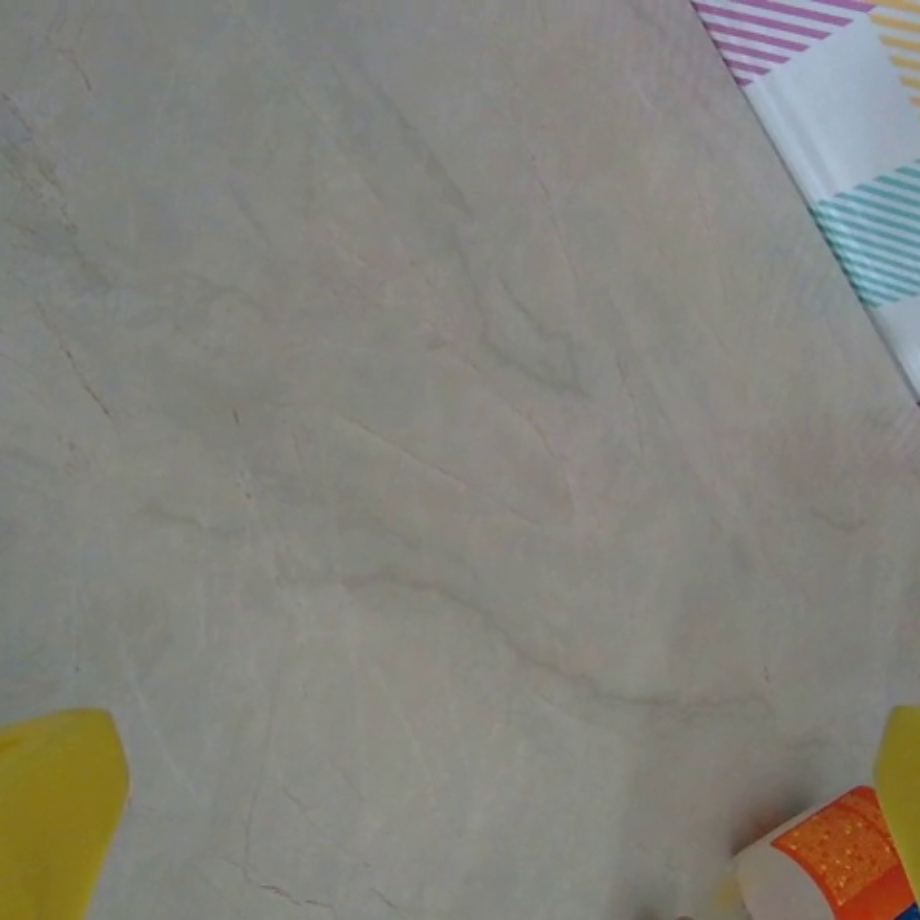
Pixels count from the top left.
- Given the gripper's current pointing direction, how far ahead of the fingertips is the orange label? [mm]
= 169
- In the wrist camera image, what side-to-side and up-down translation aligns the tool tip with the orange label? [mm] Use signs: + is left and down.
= [-165, 248]
